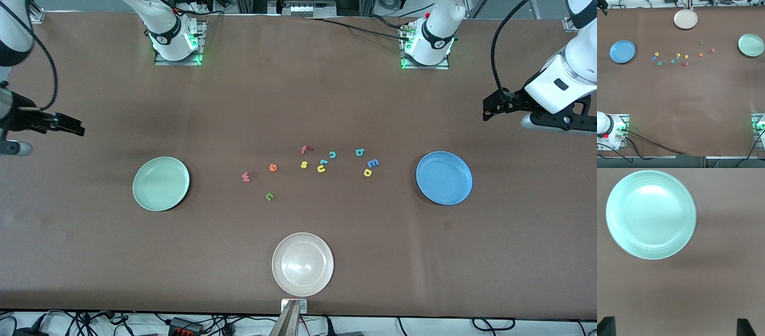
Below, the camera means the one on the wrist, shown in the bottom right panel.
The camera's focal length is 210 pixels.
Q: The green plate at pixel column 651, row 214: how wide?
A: 201 millimetres
